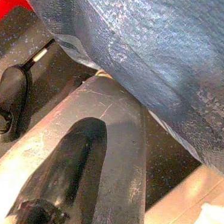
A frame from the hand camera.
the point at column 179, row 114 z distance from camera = 12cm
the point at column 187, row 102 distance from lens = 11cm
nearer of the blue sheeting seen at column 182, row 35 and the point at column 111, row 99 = the blue sheeting seen at column 182, row 35
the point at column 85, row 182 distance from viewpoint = 7cm
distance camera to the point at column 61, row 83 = 59cm
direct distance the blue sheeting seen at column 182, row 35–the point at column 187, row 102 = 4cm
